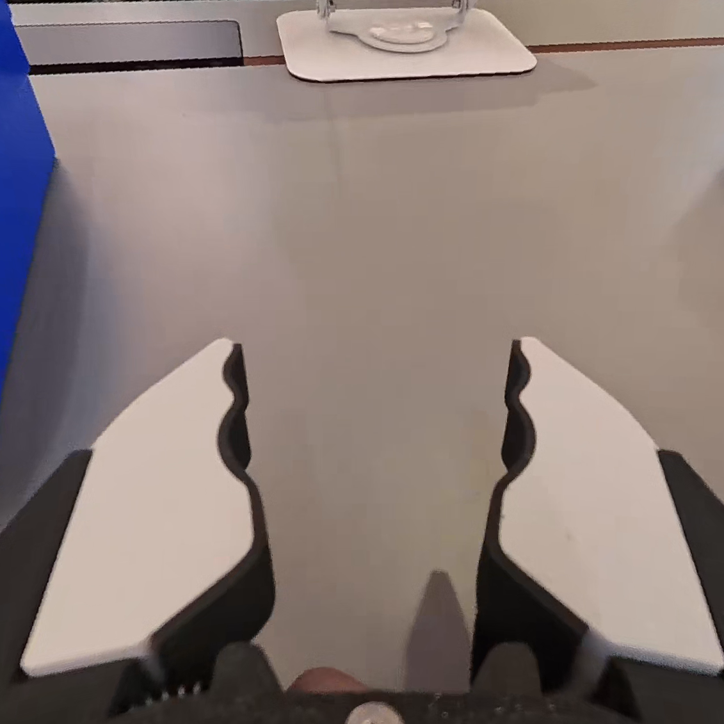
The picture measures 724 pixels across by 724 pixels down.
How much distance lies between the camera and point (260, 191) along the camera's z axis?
1.100ft

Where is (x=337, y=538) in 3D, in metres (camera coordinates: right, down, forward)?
(-0.008, 0.064, 0.187)

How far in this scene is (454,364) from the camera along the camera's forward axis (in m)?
0.242

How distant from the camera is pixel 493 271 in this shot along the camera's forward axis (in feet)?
0.937

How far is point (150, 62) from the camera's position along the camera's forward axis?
1.533ft

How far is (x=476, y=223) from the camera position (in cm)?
31.5

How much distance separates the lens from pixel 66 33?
50.1 cm

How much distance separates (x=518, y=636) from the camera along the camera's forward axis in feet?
0.228

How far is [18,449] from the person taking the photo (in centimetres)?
21.1

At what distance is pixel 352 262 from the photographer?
0.289m
